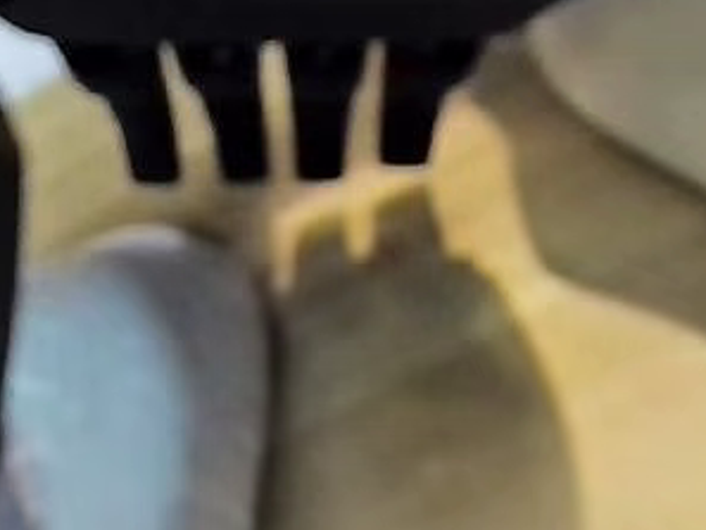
(1) What distance is point [86, 488] from the camera at? Report lengths in cm. No need to be exact. Use a full sentence.
Solution: From where the picture was taken, point [86, 488] is about 10 cm away.
(2) What's the extra depth of point [229, 300] beyond point [500, 514]? Report lengths in cm. No need to be exact. Use a full sentence.
Solution: Measured from the camera, point [229, 300] sits behind point [500, 514] by 3 cm.
(3) Report the depth value at point [490, 474]. Report lengths in cm. No need to be exact. Use a full sentence.
Solution: From the viewpoint of this photo, point [490, 474] is 12 cm away.
(4) is the camera less than 8 cm away from point [498, 471]
Solution: no
(5) camera to point [74, 352] longer than camera to point [307, 10]?
Solution: yes
(6) How far is it from point [229, 300] over to point [490, 474]? Report lengths in cm. No need to be exact. Use a full sentence.
Solution: The 3D distance between point [229, 300] and point [490, 474] comes to 6 cm.
